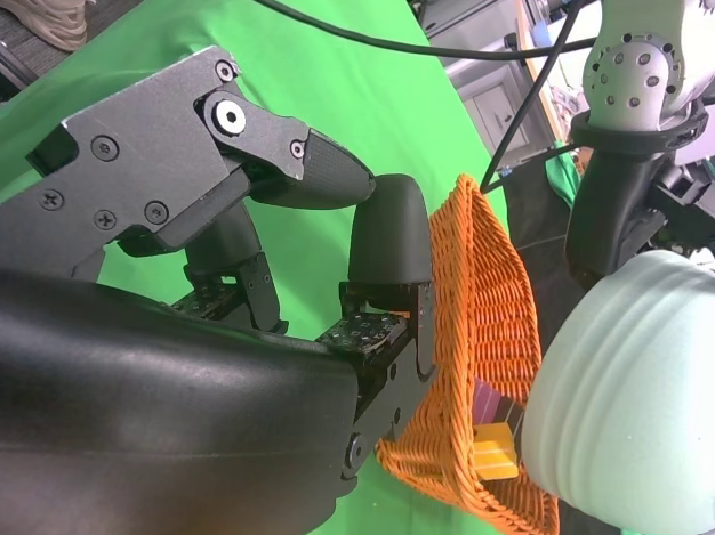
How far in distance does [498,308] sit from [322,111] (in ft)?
0.92

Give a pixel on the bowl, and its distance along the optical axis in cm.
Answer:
(631, 396), 22.7 cm

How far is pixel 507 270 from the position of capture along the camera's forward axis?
0.49 m

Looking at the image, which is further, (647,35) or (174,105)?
(647,35)

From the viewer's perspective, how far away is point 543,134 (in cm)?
208.3

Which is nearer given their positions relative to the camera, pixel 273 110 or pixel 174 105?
pixel 174 105

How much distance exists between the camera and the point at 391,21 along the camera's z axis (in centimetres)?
61.9

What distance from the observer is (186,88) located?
0.303 ft

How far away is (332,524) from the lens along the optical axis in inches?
10.48

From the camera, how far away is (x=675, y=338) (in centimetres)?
22.2

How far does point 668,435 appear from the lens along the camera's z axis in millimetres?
216

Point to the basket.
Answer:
(470, 292)

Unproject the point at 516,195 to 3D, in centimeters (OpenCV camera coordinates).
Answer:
(44.4, -20.1, 123.3)

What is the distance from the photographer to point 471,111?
2180mm

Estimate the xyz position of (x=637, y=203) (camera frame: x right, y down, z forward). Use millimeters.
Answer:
(163, -37, 255)

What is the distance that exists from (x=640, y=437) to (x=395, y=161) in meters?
0.35

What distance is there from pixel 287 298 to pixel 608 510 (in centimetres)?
22.4

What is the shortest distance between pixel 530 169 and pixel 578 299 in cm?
46.4

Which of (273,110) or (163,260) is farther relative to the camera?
(273,110)
